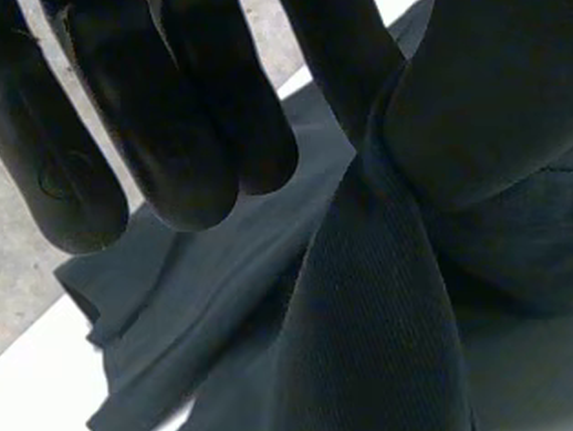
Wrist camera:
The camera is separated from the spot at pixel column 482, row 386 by 245mm.
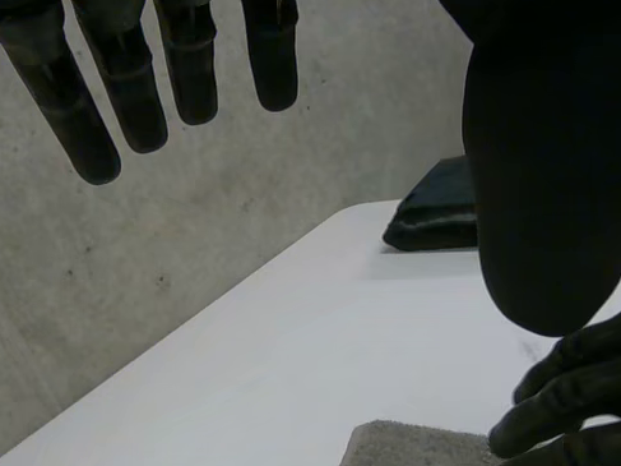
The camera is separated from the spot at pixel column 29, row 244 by 602mm.
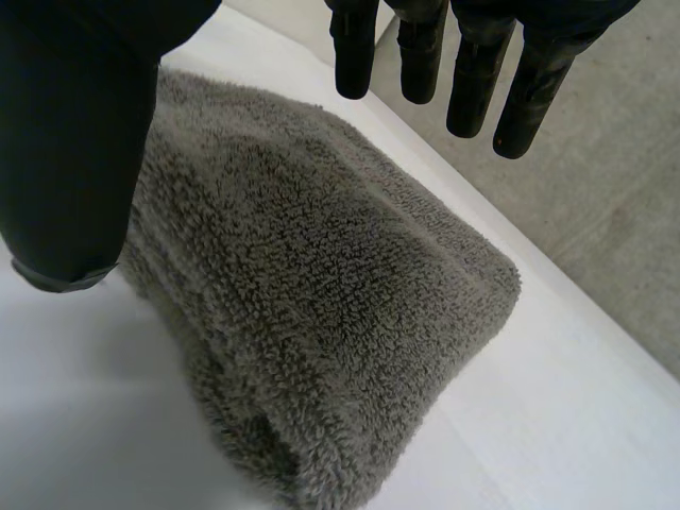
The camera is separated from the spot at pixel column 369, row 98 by 830mm.
